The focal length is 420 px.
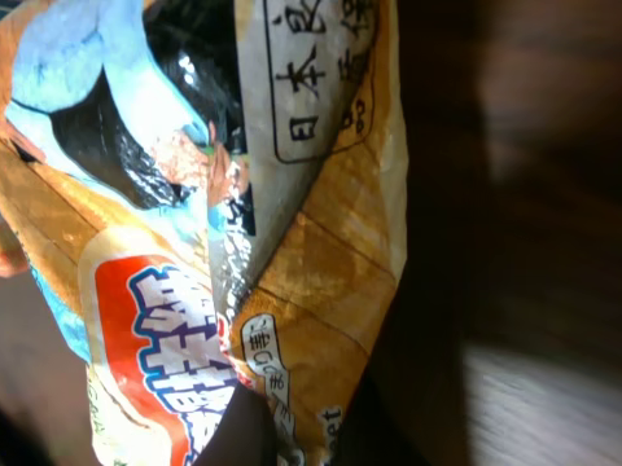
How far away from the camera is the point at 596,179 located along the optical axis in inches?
2.71

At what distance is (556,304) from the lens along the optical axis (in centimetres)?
7.9

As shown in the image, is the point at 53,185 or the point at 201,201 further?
the point at 53,185

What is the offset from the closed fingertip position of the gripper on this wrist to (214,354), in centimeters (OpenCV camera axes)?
(-1.8, -0.7, 0.0)

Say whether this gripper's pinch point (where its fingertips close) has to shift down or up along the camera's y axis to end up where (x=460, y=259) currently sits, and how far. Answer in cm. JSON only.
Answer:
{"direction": "up", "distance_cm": 2.9}

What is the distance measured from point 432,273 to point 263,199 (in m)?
0.047

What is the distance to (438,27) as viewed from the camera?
0.244ft

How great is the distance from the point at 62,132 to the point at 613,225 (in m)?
0.098

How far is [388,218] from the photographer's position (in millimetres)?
70

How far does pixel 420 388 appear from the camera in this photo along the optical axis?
10.3cm

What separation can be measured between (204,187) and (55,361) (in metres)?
0.280

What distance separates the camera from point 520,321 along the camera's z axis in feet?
0.274

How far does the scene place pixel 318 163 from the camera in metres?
0.062

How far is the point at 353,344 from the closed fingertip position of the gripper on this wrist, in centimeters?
3.1

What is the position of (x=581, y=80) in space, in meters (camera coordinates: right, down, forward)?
(0.041, -0.023, 0.065)

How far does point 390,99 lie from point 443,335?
5.5 centimetres

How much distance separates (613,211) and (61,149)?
98 mm

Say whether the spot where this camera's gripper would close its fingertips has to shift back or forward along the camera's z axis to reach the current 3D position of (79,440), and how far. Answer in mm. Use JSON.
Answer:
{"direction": "forward", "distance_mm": 214}

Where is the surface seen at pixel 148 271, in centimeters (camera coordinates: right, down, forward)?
(-3.5, 0.8, 8.9)

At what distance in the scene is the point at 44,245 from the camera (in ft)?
0.309

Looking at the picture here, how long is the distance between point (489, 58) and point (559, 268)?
0.127ft

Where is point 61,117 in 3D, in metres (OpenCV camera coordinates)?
(-0.047, -0.022, 0.076)

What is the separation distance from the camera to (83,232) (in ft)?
0.293

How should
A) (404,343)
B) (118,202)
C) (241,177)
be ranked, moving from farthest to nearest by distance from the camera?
(404,343), (118,202), (241,177)

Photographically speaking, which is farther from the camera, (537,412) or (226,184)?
(537,412)

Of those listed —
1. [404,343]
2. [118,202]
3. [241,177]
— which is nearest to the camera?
[241,177]
